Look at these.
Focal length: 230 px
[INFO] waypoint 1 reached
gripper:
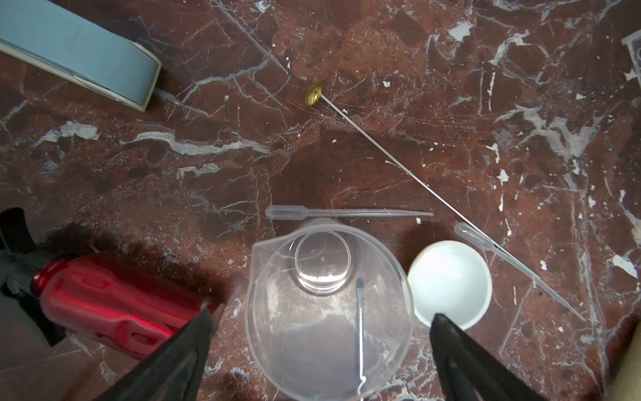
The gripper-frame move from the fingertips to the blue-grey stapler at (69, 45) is 158 mm left, 106 mm up and 110 mm forward.
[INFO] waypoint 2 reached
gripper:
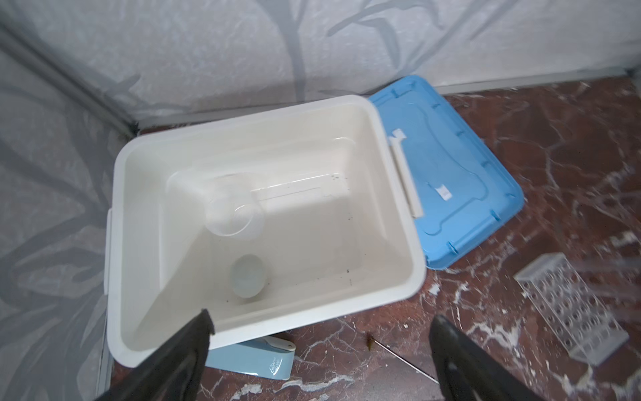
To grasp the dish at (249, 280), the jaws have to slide left.
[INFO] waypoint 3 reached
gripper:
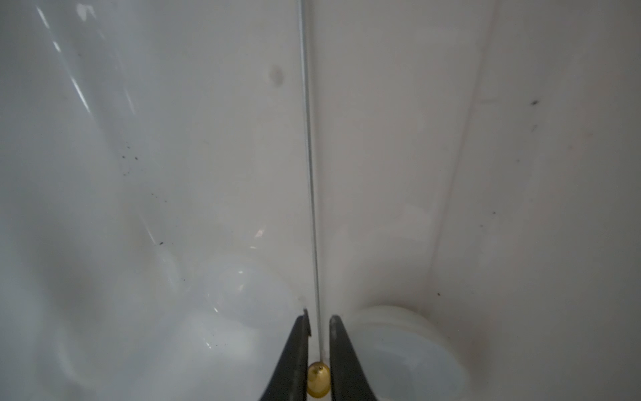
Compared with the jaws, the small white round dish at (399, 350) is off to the right.
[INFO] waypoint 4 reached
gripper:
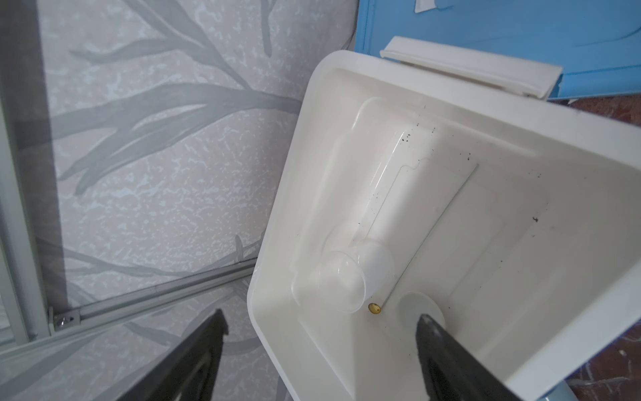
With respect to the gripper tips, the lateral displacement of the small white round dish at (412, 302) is 132 mm right.
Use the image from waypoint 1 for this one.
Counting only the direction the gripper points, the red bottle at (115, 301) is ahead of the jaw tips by 48 mm.
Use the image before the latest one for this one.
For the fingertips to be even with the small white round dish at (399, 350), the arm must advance 6 mm.
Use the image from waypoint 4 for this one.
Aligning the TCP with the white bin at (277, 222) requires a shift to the left.
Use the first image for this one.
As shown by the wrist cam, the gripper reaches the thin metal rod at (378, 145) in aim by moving up.
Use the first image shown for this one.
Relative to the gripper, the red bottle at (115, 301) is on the left.
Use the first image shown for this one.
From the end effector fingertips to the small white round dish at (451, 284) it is 141 mm.
